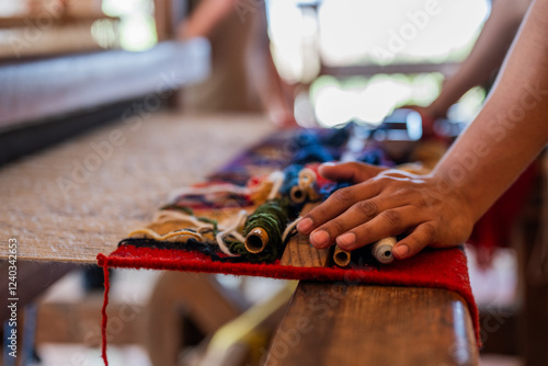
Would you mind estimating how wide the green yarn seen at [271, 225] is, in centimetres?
4.2

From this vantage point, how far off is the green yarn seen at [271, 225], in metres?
0.803

